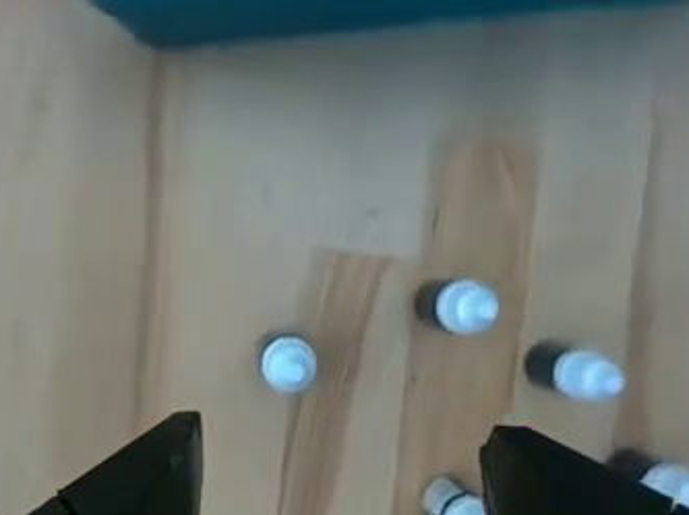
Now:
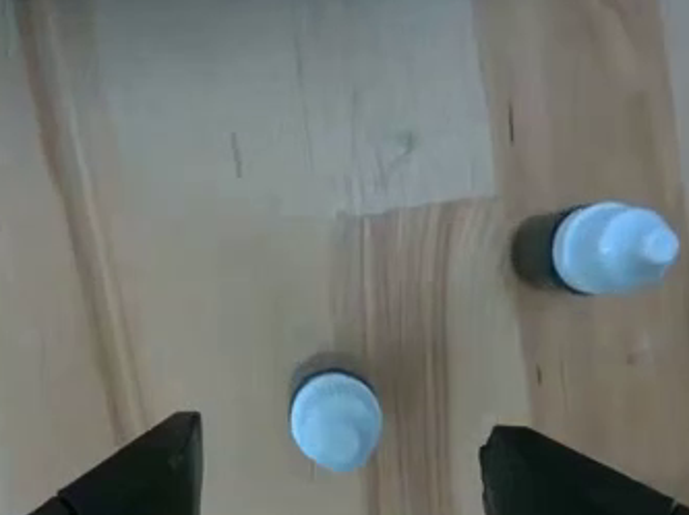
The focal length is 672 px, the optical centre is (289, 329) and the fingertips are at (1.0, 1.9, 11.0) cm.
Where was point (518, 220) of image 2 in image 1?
[423, 278]
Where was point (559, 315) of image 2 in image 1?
[433, 343]
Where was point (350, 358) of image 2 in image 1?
[305, 333]
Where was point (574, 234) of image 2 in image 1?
[448, 294]
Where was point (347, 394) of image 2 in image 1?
[302, 349]
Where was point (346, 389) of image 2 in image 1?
[302, 347]
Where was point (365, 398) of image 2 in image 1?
[311, 355]
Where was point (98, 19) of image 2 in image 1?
[198, 84]
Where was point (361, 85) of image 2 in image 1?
[354, 173]
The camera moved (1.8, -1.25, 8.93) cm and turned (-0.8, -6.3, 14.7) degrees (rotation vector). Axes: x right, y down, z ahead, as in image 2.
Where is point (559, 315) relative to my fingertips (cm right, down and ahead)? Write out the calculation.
Same point in image 1: (433, 343)
Lens distortion: small
With the camera's turn undone = (433, 343) rotated by (0.8, 6.3, -14.7) degrees = (509, 286)
Parallax in x = 509 − 559 = -50 px
Pixels from centre = 509 − 289 = 220 px
Depth = (focal length × move right − pixels from centre × move ahead) ÷ parallax = (672 × 1.8 − 220 × 8.93) ÷ (-50) = (1209.6 − 1964.6) ÷ (-50) = -755 ÷ (-50) = 15.1 cm
Right of the camera = (x − centre x) × depth ÷ focal length = (559 − 289) × 15.1 ÷ 672 = 6.1 cm
Down from the camera = (y − centre y) × depth ÷ focal length = (315 − 329) × 15.1 ÷ 672 = -0.3 cm
Offset = (right, down, depth) − fingertips = (6.1, -0.3, 15.1) − (1.0, 1.9, 11.0) = (5.1, -2.2, 4.1) cm
Between the fingers? no
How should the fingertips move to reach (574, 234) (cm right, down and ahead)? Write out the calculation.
Same point in image 1: (448, 294)
Lens distortion: small
With the camera's turn undone = (448, 294) rotated by (0.8, 6.3, -14.7) degrees = (512, 233)
Parallax in x = 512 − 574 = -62 px
Pixels from centre = 512 − 289 = 223 px
Depth = (focal length × move right − pixels from centre × move ahead) ÷ parallax = (672 × 1.8 − 223 × 8.93) ÷ (-62) = (1209.6 − 1991.39) ÷ (-62) = -781.79 ÷ (-62) = 12.6 cm
Right of the camera = (x − centre x) × depth ÷ focal length = (574 − 289) × 12.6 ÷ 672 = 5.3 cm
Down from the camera = (y − centre y) × depth ÷ focal length = (234 − 329) × 12.6 ÷ 672 = -1.8 cm
Offset = (right, down, depth) − fingertips = (5.3, -1.8, 12.6) − (1.0, 1.9, 11.0) = (4.3, -3.7, 1.6) cm
Between the fingers? no
